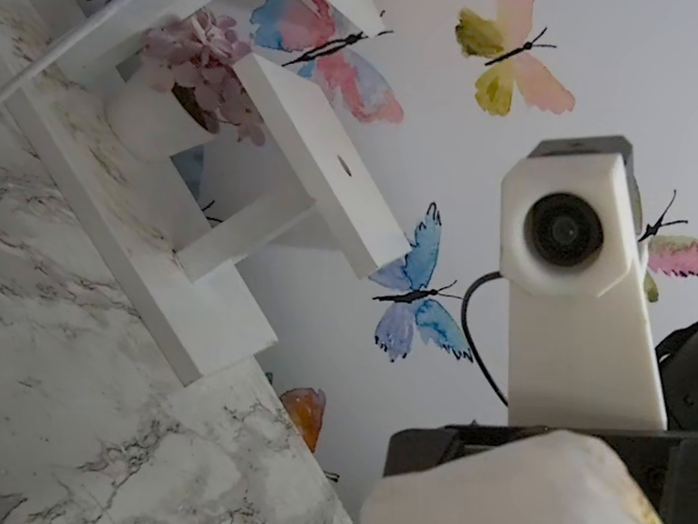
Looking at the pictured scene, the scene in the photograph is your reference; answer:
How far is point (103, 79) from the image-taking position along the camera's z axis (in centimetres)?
63.2

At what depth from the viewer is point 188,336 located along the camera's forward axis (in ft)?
1.839

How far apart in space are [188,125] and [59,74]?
8.7 centimetres

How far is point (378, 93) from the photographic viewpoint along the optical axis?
68.9 centimetres

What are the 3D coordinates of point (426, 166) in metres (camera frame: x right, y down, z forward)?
(0.079, -0.081, 0.682)

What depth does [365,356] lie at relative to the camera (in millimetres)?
708

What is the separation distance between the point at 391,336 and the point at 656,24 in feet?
1.190

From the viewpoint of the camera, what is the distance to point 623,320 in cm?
16.0

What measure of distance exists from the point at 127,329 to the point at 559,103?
399 millimetres

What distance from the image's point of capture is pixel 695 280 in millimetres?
611

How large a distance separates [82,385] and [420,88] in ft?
1.245

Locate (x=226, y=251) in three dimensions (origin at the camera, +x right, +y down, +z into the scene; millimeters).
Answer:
(-87, -3, 602)

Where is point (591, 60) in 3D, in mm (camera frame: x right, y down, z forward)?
(221, -169, 633)

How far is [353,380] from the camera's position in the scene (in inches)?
28.05

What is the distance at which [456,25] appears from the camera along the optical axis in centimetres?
66.5

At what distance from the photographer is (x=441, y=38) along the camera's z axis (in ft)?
2.196

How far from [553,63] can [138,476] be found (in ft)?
1.523
